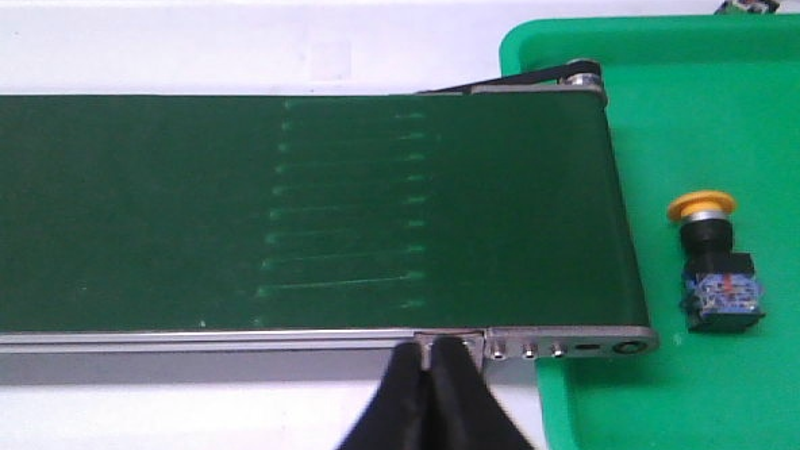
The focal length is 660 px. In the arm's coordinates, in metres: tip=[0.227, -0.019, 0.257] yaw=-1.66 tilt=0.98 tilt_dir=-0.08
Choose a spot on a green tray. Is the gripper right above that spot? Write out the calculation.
Green tray: pixel (739, 104)
Where the gripper would land: below the image
Offset right in the image ≈ 0.212 m
Offset up in the image ≈ 0.293 m
Image right, in the arm's axes = (cos(yaw), sin(yaw)) = (cos(-1.66), sin(-1.66)) = (-0.089, -0.996)
Image up, in the arm's axes = (-sin(yaw), cos(yaw)) = (0.996, -0.089)
Move = offset right * image right + offset up * image up = 0.212 * (-0.089, -0.996) + 0.293 * (0.996, -0.089) = (0.273, -0.237) m
Target = tip + move = (0.227, -0.019) + (0.273, -0.237) = (0.500, -0.256) m
Length of the move = sqrt(0.273^2 + (-0.237)^2) = 0.362 m
Lined up (within 0.02 m)? 0.362 >= 0.02, so no
